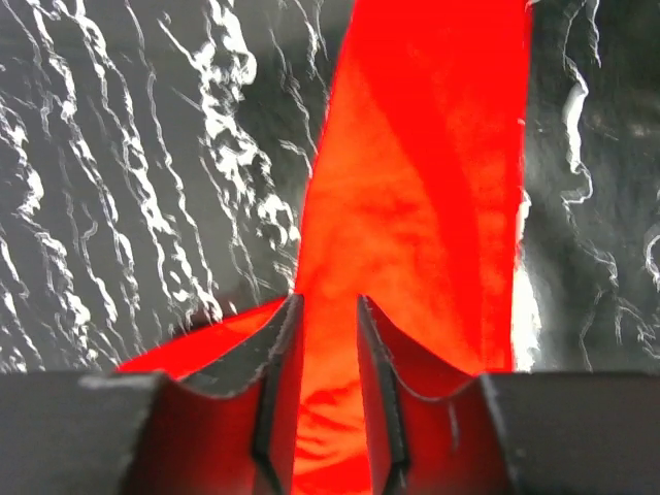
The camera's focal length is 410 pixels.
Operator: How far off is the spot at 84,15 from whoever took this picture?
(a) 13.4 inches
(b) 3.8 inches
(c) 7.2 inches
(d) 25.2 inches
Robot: (a)
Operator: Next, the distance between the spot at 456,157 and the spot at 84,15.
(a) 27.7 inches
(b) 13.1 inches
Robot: (b)
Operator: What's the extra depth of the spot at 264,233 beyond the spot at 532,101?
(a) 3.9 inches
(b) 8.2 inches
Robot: (a)
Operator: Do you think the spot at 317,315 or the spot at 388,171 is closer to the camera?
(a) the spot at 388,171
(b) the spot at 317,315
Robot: (a)
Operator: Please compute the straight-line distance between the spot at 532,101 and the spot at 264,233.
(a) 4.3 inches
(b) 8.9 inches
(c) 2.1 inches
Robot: (b)
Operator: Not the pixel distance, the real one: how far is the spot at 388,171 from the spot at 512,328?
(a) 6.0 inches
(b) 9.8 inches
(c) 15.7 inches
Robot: (a)
